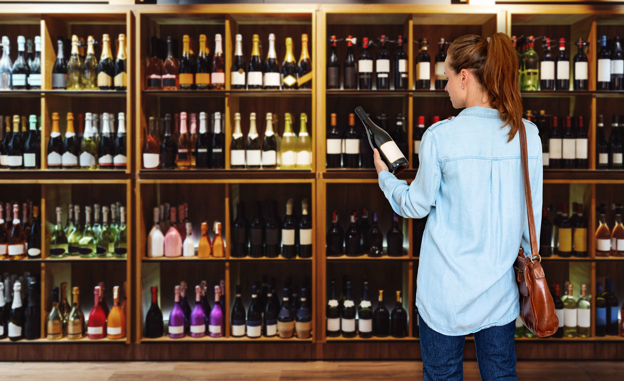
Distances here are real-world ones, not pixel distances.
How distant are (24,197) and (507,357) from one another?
2868mm

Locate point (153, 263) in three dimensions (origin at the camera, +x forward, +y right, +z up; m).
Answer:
(2.80, -0.98, -0.45)

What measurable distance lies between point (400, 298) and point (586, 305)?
1.03m

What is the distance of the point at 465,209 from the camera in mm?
1147

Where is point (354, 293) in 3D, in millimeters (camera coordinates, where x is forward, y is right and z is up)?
(2842, 268, -648)

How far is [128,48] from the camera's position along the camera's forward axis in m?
2.49

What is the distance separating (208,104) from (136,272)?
1.10 m

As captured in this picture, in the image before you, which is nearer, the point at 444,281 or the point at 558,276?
the point at 444,281

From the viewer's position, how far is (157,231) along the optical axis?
8.59ft

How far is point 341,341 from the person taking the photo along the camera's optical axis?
2.56 metres

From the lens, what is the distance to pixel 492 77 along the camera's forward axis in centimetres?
115

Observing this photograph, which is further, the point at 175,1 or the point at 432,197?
the point at 175,1

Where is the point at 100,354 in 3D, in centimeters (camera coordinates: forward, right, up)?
(259, -121, -94)

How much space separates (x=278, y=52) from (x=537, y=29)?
1609 millimetres

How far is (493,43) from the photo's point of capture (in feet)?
3.71

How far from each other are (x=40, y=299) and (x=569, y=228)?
309cm

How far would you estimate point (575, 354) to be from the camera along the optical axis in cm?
258

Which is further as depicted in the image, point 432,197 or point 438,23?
point 438,23

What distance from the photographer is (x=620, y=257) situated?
2.54 metres

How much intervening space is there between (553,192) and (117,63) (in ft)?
9.06

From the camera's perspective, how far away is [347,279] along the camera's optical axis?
265cm
